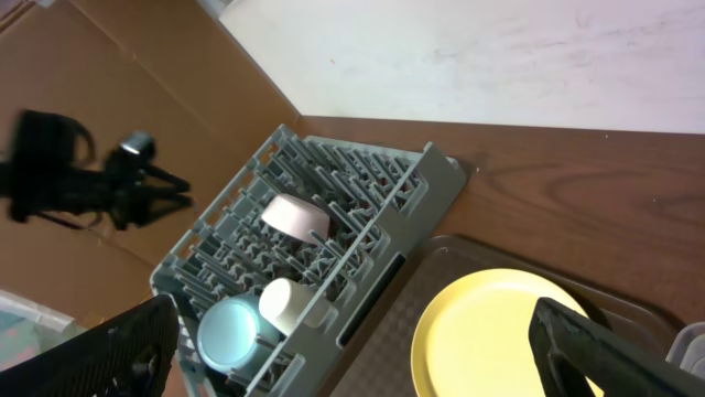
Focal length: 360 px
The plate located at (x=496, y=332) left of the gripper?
no

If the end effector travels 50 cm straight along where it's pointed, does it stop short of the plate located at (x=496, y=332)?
no

